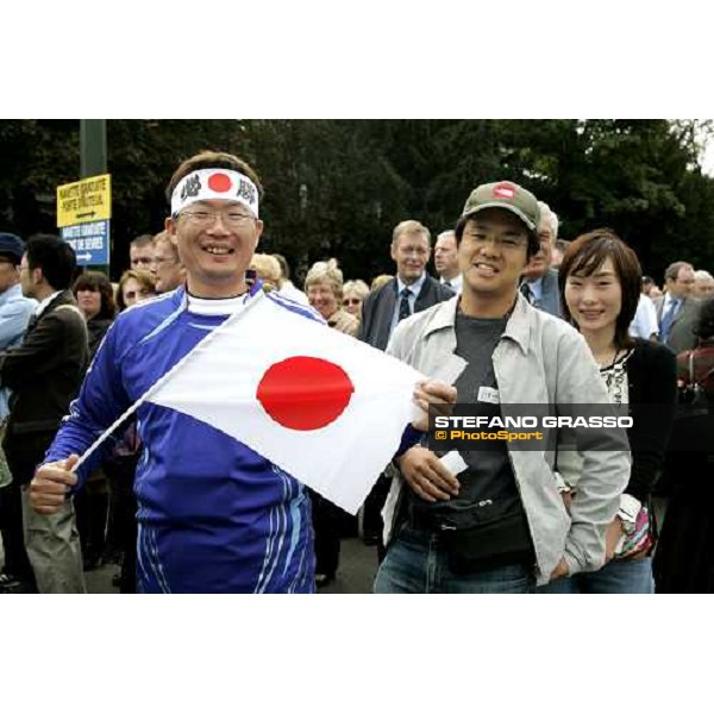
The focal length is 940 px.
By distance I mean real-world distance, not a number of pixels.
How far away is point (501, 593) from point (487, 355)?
1.97 ft

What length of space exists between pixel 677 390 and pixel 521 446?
729mm

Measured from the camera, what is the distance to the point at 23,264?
14.2 feet

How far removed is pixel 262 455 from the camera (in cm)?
225

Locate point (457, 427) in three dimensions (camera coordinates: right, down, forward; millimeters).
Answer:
(248, 175, 2328)

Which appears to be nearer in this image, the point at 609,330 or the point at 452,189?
the point at 609,330

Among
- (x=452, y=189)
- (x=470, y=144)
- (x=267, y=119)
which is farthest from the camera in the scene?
(x=452, y=189)

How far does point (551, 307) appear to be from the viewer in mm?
3588

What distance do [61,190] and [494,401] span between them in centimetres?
449

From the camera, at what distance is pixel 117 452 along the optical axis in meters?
3.64

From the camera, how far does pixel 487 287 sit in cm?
229

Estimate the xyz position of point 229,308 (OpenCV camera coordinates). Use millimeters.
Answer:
(-315, -119, 2324)

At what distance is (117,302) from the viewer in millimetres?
5395

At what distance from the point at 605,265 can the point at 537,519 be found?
797 millimetres

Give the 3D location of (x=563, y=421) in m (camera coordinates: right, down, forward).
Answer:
(0.51, 0.16, 2.34)

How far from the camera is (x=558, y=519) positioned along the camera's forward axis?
233 cm

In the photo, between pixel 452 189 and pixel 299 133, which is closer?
pixel 299 133

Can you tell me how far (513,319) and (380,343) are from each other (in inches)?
92.3

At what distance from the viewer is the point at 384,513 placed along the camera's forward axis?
8.24ft

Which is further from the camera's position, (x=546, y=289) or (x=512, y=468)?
(x=546, y=289)

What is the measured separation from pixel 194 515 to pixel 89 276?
10.8 feet

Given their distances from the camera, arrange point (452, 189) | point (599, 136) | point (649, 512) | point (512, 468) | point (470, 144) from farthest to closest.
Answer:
1. point (452, 189)
2. point (470, 144)
3. point (599, 136)
4. point (649, 512)
5. point (512, 468)

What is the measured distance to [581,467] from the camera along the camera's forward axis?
7.98 feet
